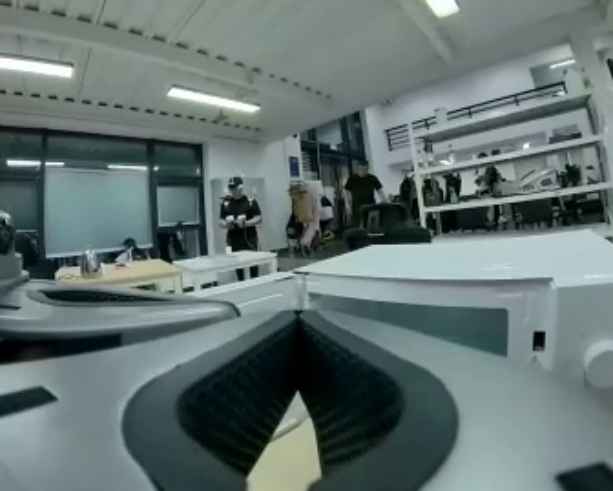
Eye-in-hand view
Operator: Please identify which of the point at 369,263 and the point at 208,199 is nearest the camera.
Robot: point at 369,263
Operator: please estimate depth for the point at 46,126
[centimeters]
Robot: 277
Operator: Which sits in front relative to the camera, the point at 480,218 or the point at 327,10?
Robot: point at 327,10
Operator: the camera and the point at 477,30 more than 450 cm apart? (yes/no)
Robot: no
